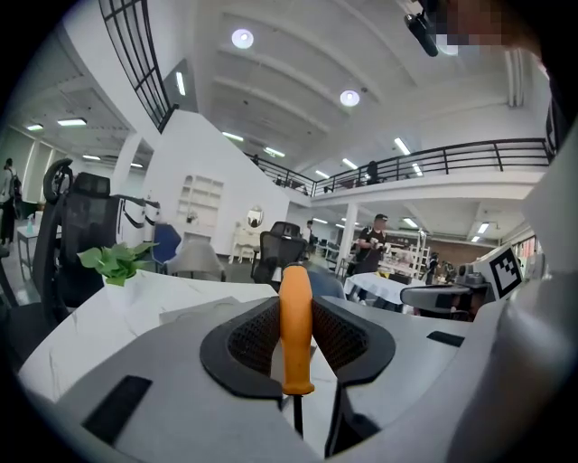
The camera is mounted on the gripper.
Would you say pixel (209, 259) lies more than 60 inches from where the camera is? Nope.
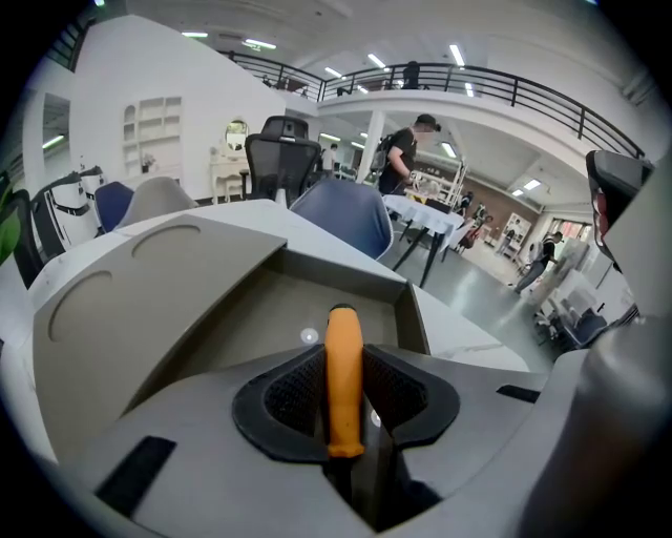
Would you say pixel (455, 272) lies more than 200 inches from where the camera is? Nope.
